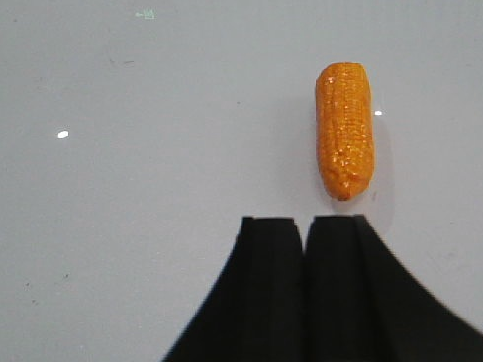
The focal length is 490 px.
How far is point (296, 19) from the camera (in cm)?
57.1
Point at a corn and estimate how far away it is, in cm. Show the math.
Pixel: (342, 88)
Endpoints: (317, 132), (372, 131)
Size in the image = sqrt((372 - 317)^2 + (132 - 131)^2) = 55 px
Actual size ≈ 3.7 cm
Distance = focal length * actual size / size in the image = 490 * 3.7 / 55 = 33.0 cm
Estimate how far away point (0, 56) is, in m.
0.576
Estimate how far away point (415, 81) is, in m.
0.432
